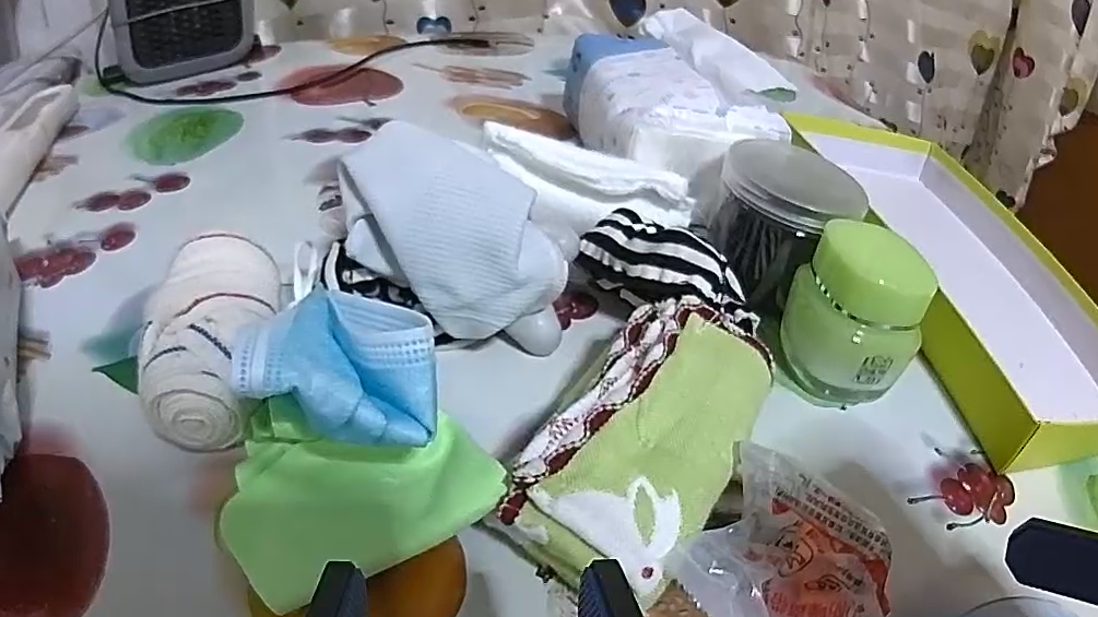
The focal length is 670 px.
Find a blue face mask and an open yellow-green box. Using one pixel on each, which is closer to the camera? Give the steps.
Blue face mask: pixel (351, 364), depth ~ 18.0 cm
Open yellow-green box: pixel (984, 276), depth ~ 32.8 cm
Comparison: 18.0 < 32.8
Closer: blue face mask
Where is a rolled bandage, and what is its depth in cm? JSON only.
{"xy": [203, 353], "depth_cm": 19.2}
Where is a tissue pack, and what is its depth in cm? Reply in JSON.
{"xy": [657, 96], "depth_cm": 29.5}
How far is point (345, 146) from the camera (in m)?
0.376
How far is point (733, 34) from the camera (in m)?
0.696
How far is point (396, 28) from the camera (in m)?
0.624
